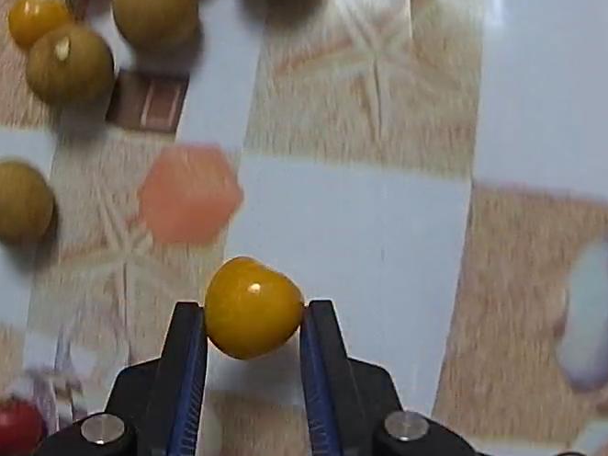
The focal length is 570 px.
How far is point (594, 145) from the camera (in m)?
0.130
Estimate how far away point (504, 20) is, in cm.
14.1
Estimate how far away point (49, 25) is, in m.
0.166
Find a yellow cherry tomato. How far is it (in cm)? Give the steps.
Position in the image: (252, 306)
Endpoints: (227, 355), (273, 269)
Apparent span = √((273 - 227)² + (355 - 269)²) = 98 px
True span ≈ 2.1 cm
Depth = focal length × true span / apparent span = 570 × 2.1 / 98 = 12.2 cm
